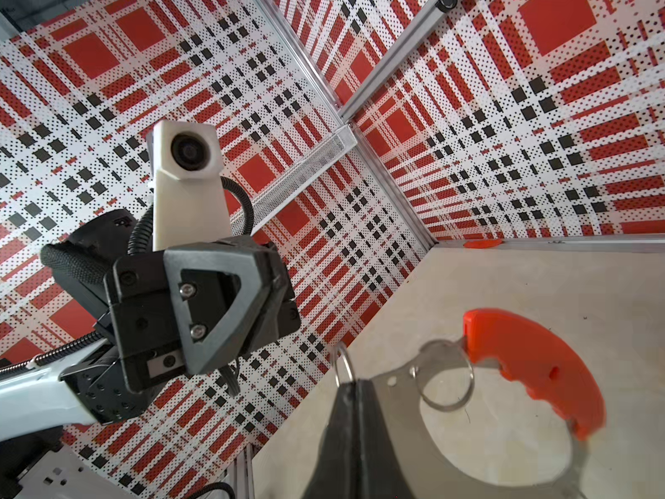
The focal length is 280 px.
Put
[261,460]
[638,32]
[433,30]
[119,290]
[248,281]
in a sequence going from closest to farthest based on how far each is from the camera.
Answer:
[248,281] → [119,290] → [638,32] → [433,30] → [261,460]

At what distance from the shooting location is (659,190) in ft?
1.250

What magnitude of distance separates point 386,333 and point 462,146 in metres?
0.441

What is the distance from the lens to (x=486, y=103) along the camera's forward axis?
1.590ft

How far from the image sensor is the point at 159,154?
0.563 feet

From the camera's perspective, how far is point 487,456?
0.343 meters

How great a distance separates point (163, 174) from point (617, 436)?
0.464 meters

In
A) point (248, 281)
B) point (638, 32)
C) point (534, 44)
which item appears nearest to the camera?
point (248, 281)

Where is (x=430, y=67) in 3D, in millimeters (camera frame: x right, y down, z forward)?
(189, -326, 516)

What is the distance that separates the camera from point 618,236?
1.487 feet

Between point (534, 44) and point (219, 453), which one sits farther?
point (219, 453)

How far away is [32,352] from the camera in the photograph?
0.628 m

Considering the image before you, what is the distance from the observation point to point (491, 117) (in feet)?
1.622

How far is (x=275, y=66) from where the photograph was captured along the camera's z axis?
76.5cm

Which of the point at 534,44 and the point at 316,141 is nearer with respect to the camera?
the point at 534,44

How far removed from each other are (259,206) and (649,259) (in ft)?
2.377

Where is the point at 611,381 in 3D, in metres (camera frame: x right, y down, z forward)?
(0.327, 0.145, 0.304)

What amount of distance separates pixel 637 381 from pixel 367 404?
15.86 inches

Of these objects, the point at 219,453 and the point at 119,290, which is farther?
the point at 219,453

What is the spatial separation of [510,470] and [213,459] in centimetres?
69.5

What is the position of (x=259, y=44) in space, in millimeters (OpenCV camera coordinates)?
(-188, -506, 749)

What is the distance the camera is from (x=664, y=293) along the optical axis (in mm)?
326

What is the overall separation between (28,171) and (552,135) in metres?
0.996
